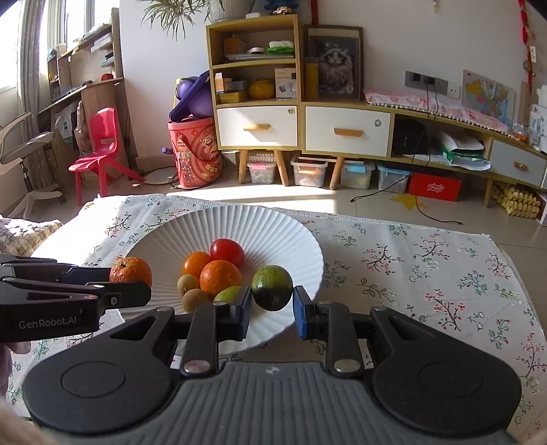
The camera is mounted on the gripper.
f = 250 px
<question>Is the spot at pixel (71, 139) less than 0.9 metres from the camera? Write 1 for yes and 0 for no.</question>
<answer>0</answer>
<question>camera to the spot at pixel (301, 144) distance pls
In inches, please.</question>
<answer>Maybe 41 inches.</answer>
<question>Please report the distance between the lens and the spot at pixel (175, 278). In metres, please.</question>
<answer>0.26 metres from the camera.</answer>
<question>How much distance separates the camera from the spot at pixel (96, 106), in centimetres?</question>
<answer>Maybe 117 centimetres.</answer>
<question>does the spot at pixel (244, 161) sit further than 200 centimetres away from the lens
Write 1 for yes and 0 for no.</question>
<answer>0</answer>
